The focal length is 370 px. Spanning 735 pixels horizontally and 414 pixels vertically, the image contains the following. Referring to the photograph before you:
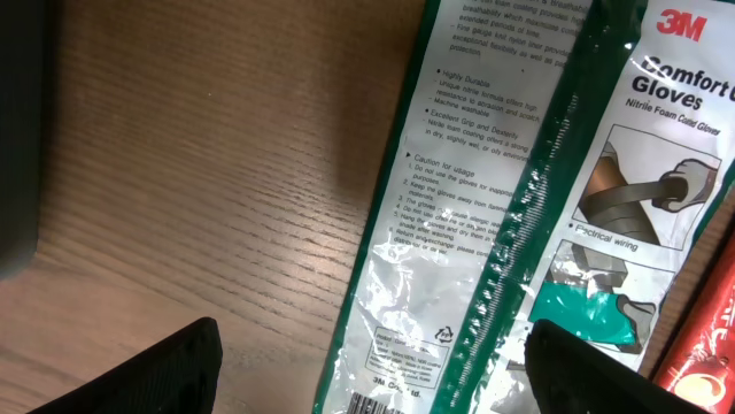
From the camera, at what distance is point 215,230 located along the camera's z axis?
0.175 m

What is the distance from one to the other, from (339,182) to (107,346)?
0.157 meters

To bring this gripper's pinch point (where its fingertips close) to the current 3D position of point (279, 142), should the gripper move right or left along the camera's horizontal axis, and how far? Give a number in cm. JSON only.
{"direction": "left", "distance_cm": 3.9}

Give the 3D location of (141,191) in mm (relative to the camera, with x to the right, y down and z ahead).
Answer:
(-108, -8, 174)

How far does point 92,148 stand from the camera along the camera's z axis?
6.74 inches

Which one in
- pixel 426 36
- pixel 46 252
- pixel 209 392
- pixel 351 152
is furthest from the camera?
pixel 46 252

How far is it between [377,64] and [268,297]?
11.7 centimetres

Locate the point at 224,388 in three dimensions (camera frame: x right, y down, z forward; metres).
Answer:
(-0.077, 0.095, 0.195)

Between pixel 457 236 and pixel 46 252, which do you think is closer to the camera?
pixel 457 236

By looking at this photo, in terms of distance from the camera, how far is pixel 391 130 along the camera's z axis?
15.6 cm

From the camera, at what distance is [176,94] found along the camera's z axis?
0.162 m

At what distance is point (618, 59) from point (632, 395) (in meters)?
0.118

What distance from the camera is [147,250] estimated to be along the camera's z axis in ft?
0.593

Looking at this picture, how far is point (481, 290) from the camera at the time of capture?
0.158 metres

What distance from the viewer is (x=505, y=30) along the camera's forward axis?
133mm

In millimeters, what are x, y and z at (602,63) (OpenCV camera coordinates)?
(82, -51, 131)

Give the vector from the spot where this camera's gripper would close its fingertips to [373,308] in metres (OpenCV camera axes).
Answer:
(0.002, 0.011, 0.071)

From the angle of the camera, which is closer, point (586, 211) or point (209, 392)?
point (209, 392)

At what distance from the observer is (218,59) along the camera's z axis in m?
0.156

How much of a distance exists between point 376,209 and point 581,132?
0.274 ft

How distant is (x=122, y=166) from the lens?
17.2 cm

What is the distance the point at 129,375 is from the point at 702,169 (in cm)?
18.7

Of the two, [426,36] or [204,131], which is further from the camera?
[204,131]

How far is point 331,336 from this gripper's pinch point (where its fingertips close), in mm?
93

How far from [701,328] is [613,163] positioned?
0.084 m

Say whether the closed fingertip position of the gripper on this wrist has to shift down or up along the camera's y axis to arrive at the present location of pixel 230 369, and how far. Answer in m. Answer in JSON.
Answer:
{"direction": "down", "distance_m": 0.050}

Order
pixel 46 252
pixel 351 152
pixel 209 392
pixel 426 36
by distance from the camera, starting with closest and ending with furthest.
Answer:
1. pixel 209 392
2. pixel 426 36
3. pixel 351 152
4. pixel 46 252
